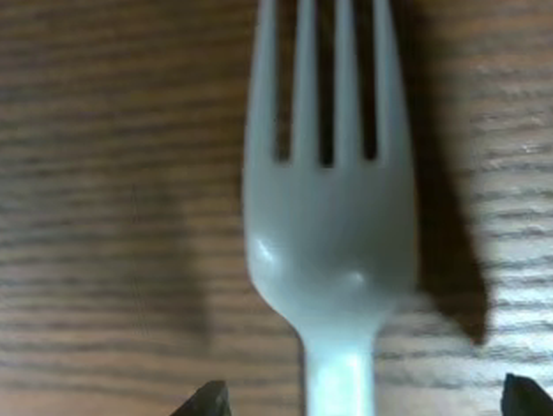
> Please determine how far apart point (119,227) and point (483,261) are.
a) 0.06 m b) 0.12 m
a
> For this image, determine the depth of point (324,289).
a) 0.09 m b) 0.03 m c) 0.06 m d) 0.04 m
a
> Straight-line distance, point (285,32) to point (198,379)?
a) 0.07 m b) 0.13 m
a
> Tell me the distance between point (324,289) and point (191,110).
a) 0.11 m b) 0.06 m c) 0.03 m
c
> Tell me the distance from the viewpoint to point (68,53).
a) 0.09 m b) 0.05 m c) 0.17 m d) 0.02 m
a
